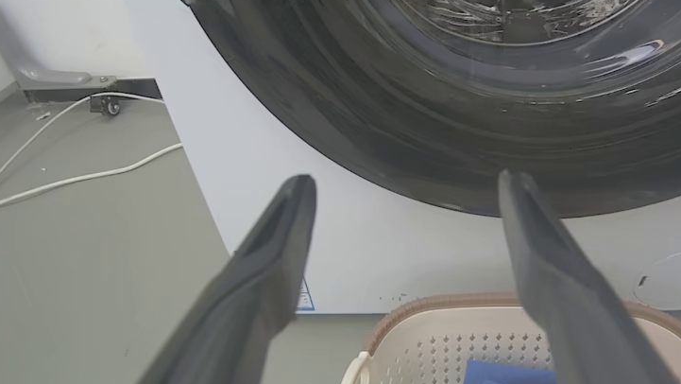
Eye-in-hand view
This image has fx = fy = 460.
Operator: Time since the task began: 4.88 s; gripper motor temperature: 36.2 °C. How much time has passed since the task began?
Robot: 4.88 s
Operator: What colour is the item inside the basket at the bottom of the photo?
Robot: The item in the basket is blue.
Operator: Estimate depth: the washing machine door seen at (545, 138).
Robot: It's about 33.0cm away.
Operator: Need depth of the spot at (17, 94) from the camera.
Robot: It's roughly 114.6cm from the lens.
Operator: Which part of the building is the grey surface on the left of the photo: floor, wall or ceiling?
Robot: Floor
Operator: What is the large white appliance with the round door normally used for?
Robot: It is normally used for washing clothes.
